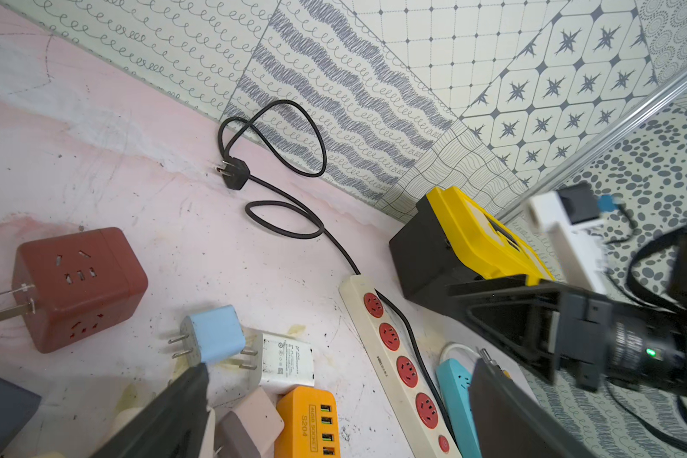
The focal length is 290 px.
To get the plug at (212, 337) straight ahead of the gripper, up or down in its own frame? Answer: Down
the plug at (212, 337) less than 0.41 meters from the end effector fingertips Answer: Yes
